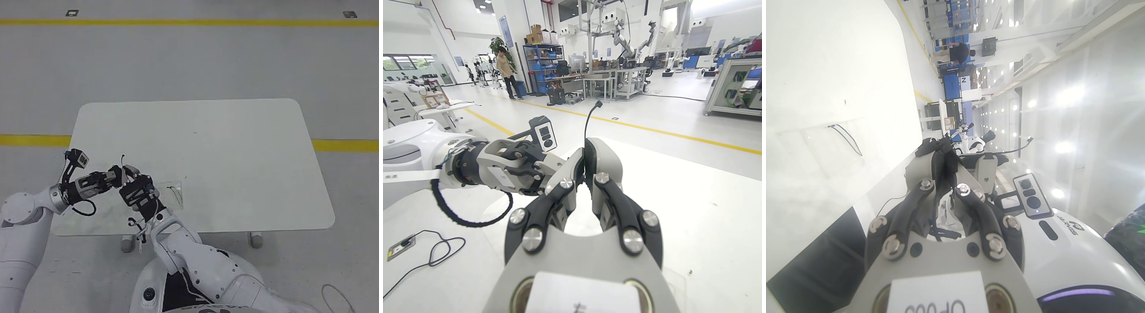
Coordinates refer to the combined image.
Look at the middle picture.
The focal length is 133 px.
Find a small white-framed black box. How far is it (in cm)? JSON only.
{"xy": [543, 133], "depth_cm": 24.9}
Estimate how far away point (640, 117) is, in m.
2.697
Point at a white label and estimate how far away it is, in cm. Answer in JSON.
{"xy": [579, 293], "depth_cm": 4.3}
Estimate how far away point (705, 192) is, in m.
0.391
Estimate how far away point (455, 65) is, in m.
5.168
